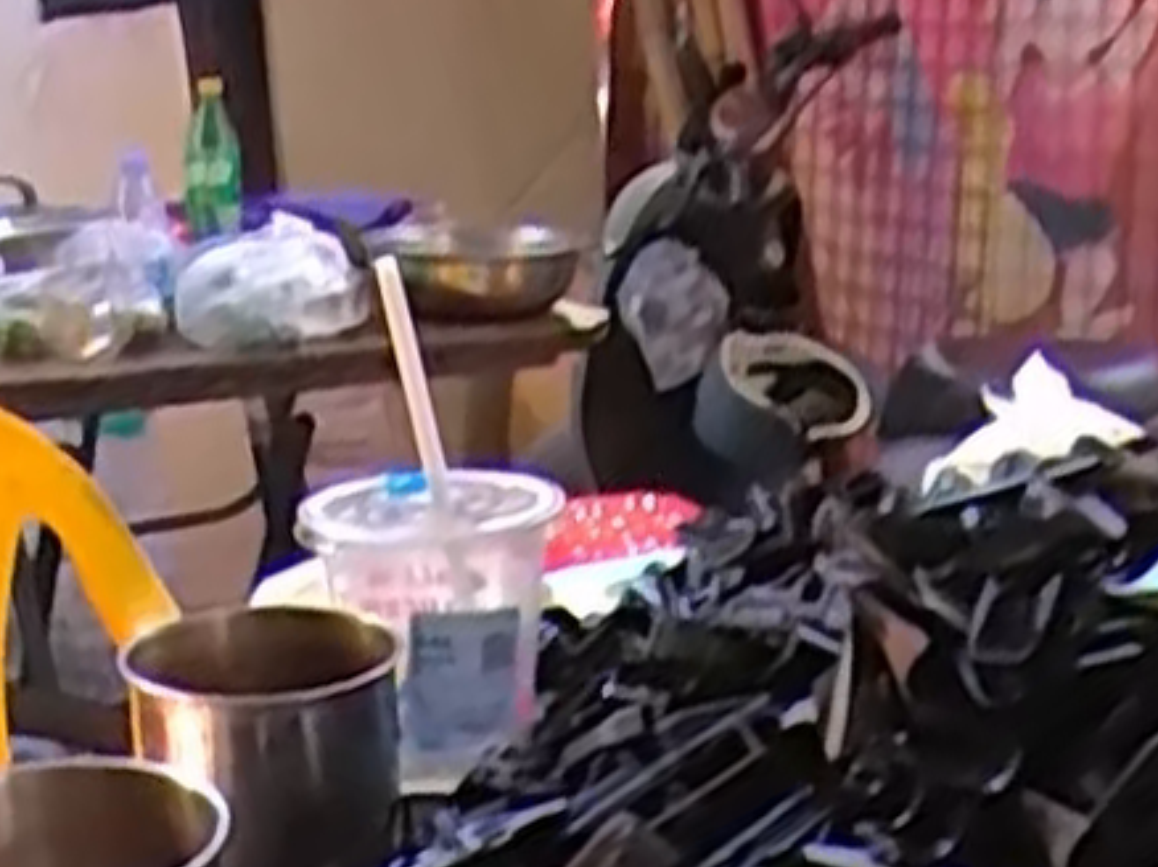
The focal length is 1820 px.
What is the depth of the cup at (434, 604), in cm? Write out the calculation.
Edges: (420, 471), (420, 786)
Physical size ~ 11.8 cm
Size in the image = 786 - 471 = 315 px
Distance from the camera = focal length * physical size / size in the image = 1820 * 11.8 / 315 = 68.2 cm
